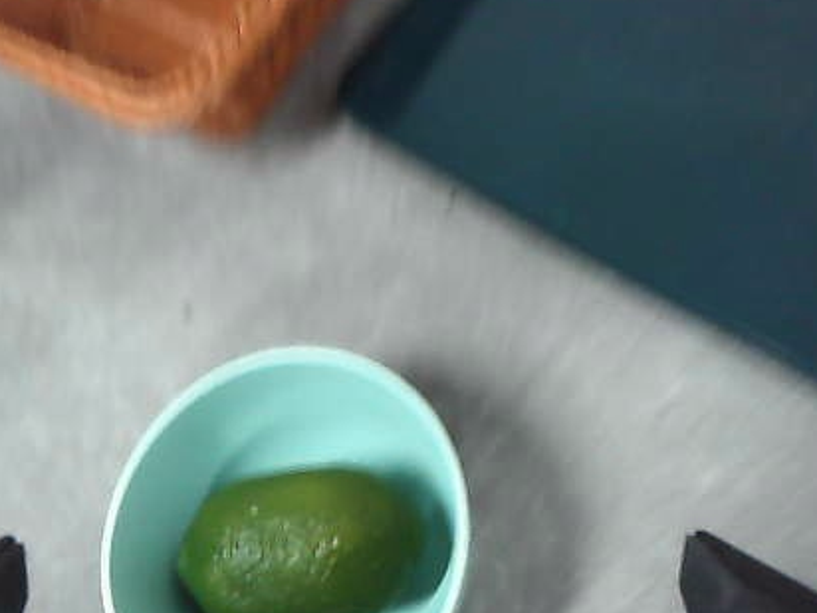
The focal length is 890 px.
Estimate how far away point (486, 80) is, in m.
0.371
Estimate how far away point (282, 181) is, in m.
0.393
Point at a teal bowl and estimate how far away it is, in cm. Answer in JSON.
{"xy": [149, 530], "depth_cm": 29.4}
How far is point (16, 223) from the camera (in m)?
0.440
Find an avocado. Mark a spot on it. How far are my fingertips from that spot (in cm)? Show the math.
Where the fingertips would meet: pixel (360, 563), depth ≈ 12.3 cm
Avocado: pixel (300, 548), depth ≈ 26.8 cm
Ahead = object depth − fingertip depth = 26.8 − 12.3 = 14.5 cm
Right of the fingertips ≈ -1.7 cm
Down from the fingertips ≈ 3.0 cm
Straight-line distance = √(ahead² + right² + down²) = √(14.5² + (-1.7)² + 3.0²) = 14.9 cm
